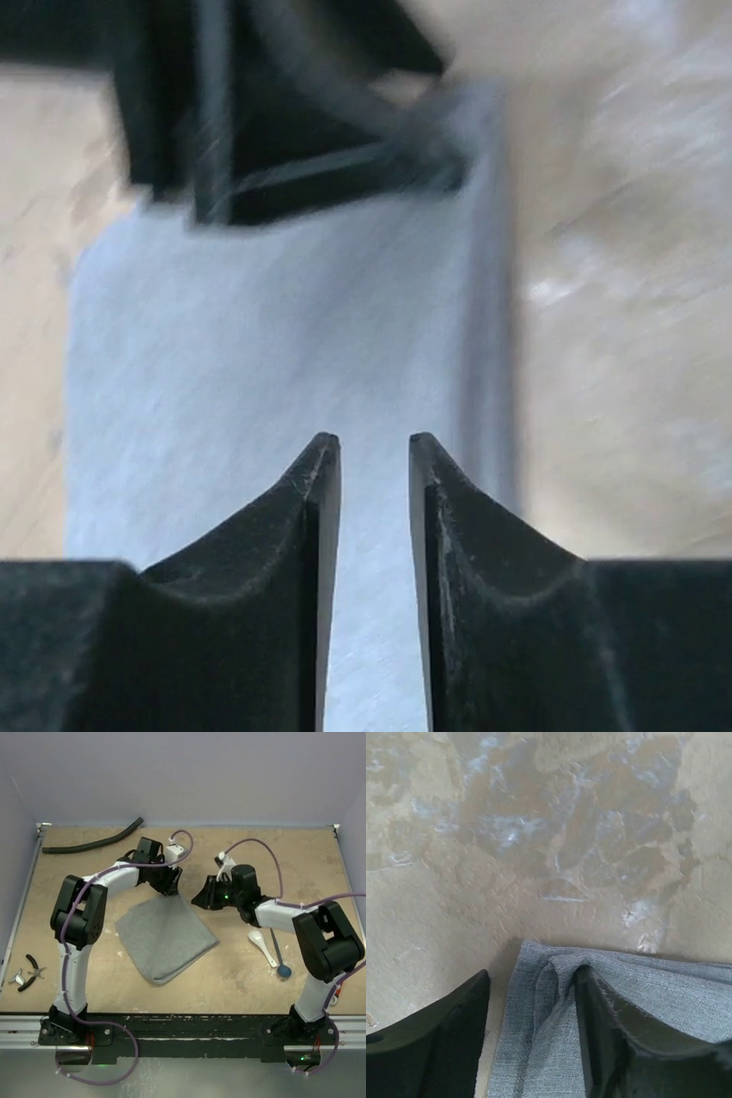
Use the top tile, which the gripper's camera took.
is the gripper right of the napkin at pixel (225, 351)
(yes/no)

yes

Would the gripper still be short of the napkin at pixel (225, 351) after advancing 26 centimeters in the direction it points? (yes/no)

no

